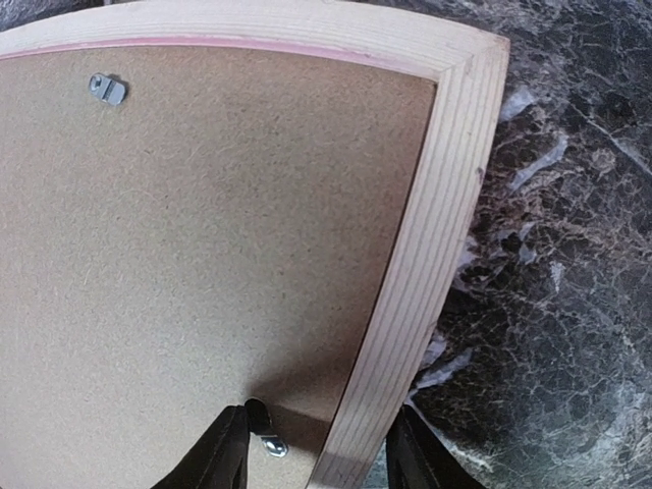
Q1. Depth reading at the spot at 130,86, in m? Answer in JSON.
A1. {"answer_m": 0.096}

Q2. Checking: how far is the spot at 501,32 from my camera right now, in m? Answer in JSON.
A2. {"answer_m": 0.078}

Q3. The spot at 170,239 or the spot at 431,224, farther from camera? Answer in JSON.
A3. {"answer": "spot at 170,239"}

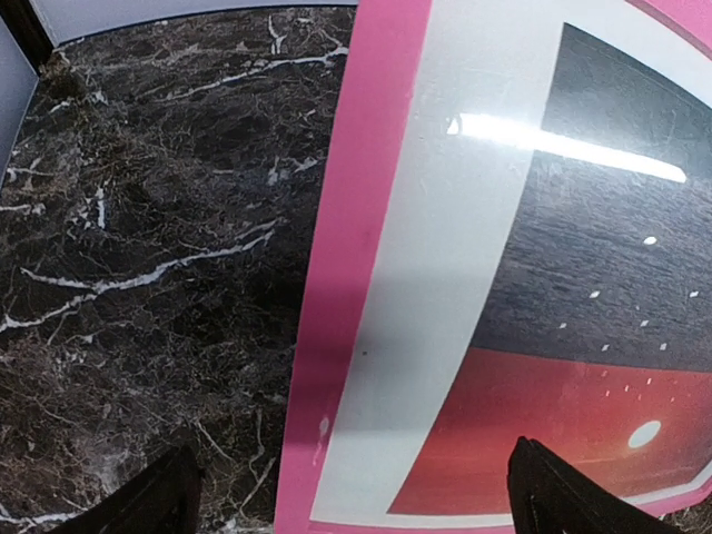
Q4. Depth reading at the spot at 178,195, in m? Answer in JSON.
A4. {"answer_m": 0.279}

Q5. Checking: how far is the spot at 596,172 from my camera right now, in m? Answer in JSON.
A5. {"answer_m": 0.122}

Q6. The spot at 316,154 or the spot at 619,144, farther from camera? Answer in JSON.
A6. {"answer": "spot at 316,154"}

